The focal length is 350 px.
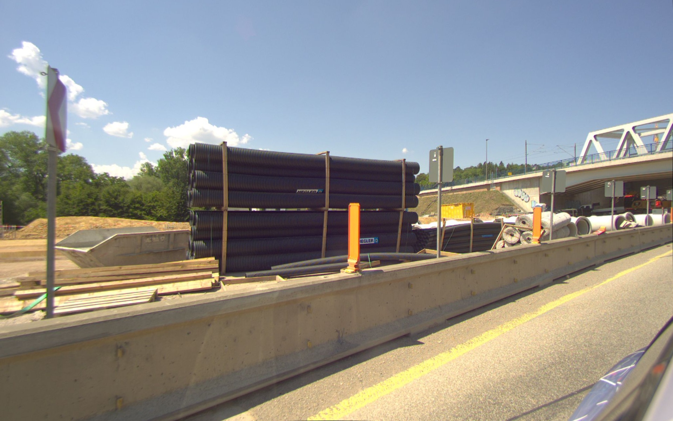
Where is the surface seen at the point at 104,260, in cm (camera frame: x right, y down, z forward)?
(-576, 130, 881)

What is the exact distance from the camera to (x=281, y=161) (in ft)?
26.0

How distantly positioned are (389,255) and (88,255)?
7.50 m

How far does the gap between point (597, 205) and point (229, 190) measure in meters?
65.4

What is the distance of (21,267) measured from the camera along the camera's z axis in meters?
11.2

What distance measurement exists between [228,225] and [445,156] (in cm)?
466

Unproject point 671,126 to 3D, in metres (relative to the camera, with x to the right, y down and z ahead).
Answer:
(53.22, -11.98, 54.52)

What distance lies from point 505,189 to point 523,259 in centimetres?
6552

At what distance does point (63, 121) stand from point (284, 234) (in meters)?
5.94

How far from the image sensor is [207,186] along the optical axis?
717 cm

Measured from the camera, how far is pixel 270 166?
26.4 ft

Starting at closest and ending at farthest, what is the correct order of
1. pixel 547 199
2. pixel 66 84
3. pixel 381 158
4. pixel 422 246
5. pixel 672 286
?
pixel 66 84 < pixel 672 286 < pixel 381 158 < pixel 422 246 < pixel 547 199

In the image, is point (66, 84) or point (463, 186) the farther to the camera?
point (463, 186)

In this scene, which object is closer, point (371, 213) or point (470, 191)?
point (371, 213)

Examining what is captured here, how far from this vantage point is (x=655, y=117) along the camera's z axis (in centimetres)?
5659

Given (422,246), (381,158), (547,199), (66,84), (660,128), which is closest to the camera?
(66,84)

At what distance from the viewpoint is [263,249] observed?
310 inches

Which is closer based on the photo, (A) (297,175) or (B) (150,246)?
(A) (297,175)

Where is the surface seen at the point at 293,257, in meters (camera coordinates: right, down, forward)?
(-0.92, 1.16, 8.24)

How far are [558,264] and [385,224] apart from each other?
4096 mm

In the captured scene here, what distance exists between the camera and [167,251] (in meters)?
10.4

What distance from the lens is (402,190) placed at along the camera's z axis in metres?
9.63

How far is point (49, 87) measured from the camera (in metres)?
2.32
